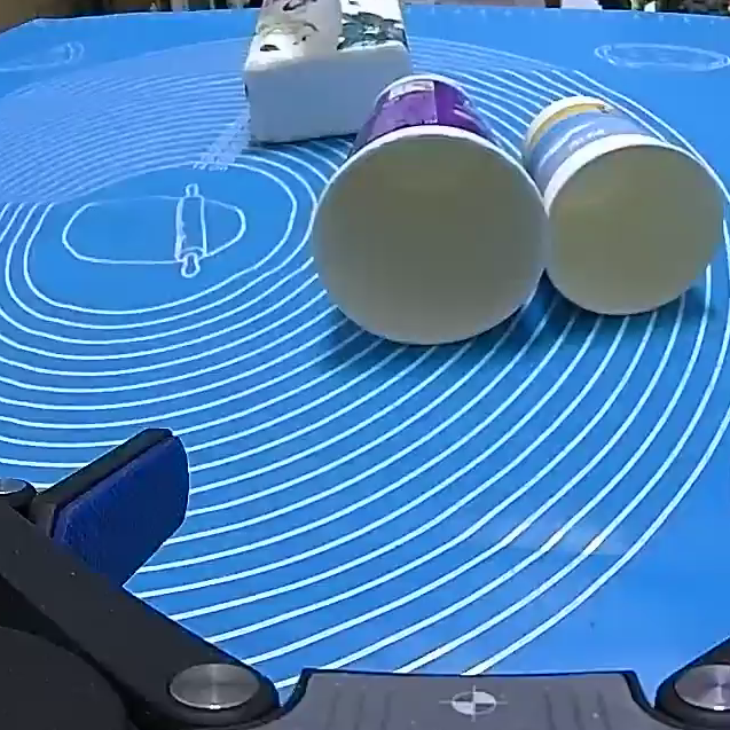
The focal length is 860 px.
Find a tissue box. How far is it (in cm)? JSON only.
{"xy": [329, 63], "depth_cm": 43.1}
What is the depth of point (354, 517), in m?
0.24
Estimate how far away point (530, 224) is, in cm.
28.8
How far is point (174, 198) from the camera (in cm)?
40.7
